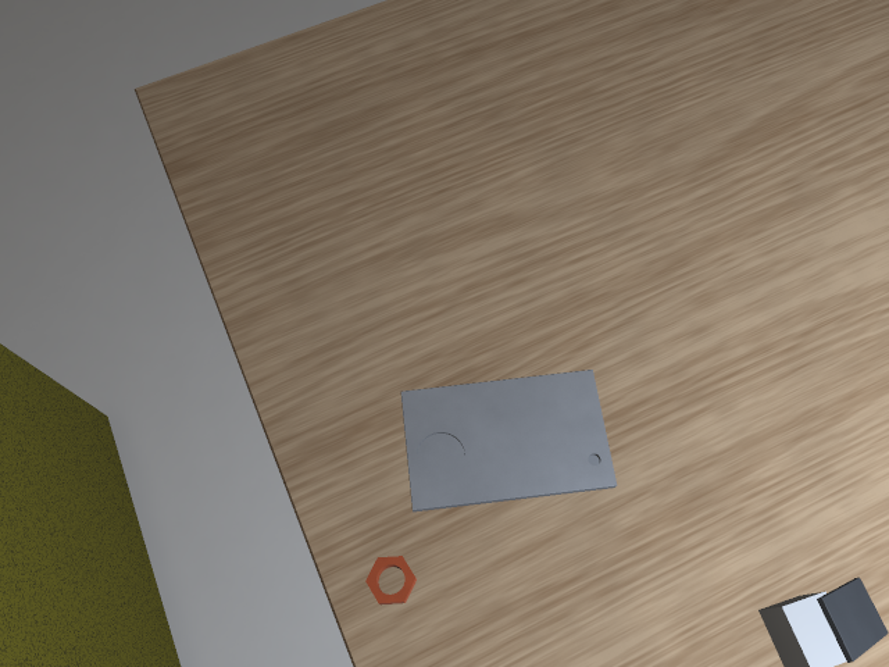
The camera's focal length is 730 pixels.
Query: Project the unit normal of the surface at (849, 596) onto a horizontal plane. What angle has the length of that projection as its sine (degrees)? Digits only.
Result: 44
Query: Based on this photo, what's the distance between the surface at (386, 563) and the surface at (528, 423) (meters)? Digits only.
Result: 0.16
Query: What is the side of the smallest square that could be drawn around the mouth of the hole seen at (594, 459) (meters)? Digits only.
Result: 0.01
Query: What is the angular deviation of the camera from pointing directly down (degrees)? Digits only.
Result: 24
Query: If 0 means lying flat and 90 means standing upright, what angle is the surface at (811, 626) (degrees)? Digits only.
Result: 0
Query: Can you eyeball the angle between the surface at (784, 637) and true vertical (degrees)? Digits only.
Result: 0
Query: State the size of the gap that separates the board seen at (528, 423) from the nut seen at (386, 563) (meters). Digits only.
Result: 0.04
